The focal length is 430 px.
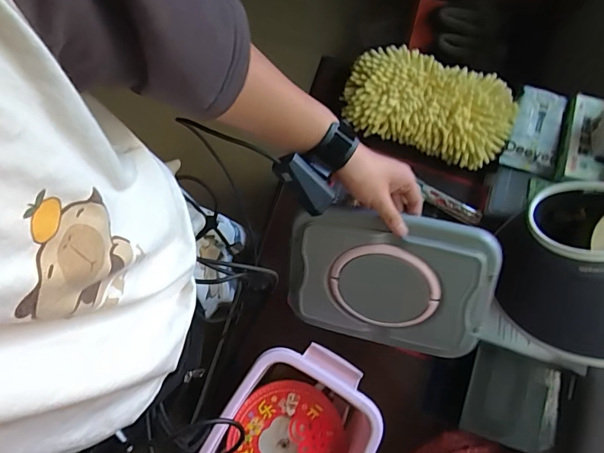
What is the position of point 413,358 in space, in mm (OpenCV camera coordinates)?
(175, 207, 669)

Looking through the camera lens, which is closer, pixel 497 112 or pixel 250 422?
pixel 250 422

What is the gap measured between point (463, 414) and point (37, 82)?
1.943ft

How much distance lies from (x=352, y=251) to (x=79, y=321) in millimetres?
317

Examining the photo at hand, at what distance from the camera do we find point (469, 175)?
0.68 m

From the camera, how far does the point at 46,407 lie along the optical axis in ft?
0.85

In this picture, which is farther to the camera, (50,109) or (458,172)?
(458,172)

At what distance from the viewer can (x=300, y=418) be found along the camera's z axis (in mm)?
567

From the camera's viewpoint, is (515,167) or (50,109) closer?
(50,109)

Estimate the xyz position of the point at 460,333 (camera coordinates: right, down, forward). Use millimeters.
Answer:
(195, 132, 525)

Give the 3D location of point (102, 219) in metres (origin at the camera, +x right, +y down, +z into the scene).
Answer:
(-0.126, -0.005, 0.268)

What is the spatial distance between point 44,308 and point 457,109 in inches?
23.84

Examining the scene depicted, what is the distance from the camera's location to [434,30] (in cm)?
111.0

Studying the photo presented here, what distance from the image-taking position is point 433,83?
2.162ft

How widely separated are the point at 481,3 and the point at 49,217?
1138mm

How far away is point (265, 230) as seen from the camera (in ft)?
2.39

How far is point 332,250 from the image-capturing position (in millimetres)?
528

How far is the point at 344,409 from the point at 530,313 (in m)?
0.28

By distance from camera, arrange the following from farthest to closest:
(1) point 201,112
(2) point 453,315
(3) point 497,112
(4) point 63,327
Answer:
(3) point 497,112 > (2) point 453,315 > (1) point 201,112 > (4) point 63,327

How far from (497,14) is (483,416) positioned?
3.062 feet

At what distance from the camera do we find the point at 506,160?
25.98 inches

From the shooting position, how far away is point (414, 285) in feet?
2.45

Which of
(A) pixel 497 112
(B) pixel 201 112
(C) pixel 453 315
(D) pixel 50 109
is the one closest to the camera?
(D) pixel 50 109
